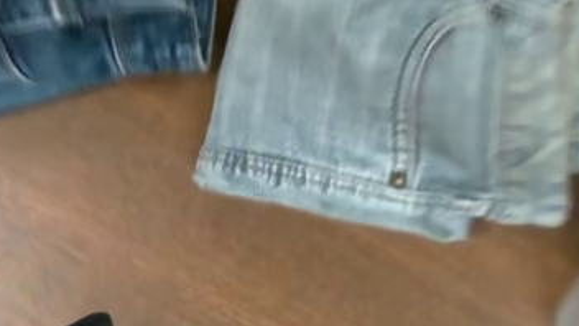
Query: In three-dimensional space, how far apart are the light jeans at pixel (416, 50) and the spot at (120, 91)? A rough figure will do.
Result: 6 inches
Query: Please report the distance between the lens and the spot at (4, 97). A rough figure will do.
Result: 12 inches
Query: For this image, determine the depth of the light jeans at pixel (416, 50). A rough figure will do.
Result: 11 inches
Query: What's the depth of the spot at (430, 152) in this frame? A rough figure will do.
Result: 10 inches
